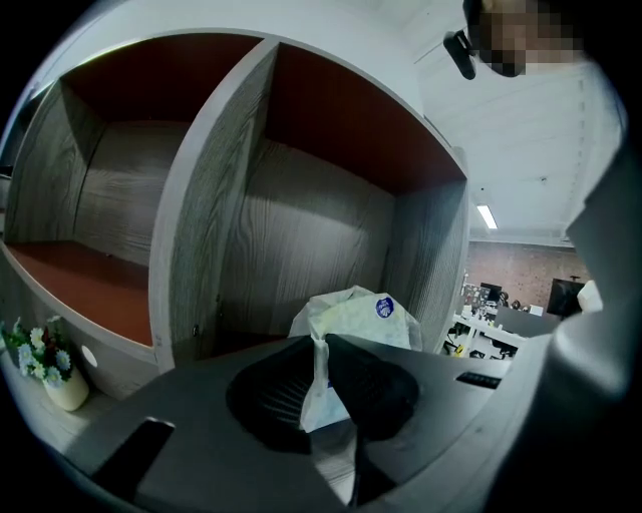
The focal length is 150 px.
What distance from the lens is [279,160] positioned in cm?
17.8

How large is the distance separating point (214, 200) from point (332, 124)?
0.467ft

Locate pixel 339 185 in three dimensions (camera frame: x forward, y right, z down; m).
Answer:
(0.214, 0.026, -0.106)

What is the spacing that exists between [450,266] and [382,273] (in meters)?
0.12

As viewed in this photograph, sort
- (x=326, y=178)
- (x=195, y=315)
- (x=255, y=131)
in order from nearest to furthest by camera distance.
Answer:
(x=195, y=315) → (x=255, y=131) → (x=326, y=178)

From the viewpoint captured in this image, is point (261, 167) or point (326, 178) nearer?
point (261, 167)

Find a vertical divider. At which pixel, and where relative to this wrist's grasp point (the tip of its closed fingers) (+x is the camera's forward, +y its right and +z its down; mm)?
(200, 220), offset (-39, -77, -73)

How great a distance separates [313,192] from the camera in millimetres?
201

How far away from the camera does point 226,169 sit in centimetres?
8.7

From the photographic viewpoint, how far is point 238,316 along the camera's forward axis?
0.585ft

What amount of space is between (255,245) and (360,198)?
0.17 meters

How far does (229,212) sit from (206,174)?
73 millimetres

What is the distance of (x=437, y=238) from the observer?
0.18 m

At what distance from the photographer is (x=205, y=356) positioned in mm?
112

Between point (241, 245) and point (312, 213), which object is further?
point (312, 213)

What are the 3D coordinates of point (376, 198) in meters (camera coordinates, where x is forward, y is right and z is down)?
(0.240, 0.093, -0.098)

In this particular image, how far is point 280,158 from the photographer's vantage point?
17.8 centimetres

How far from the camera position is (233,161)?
0.10 metres
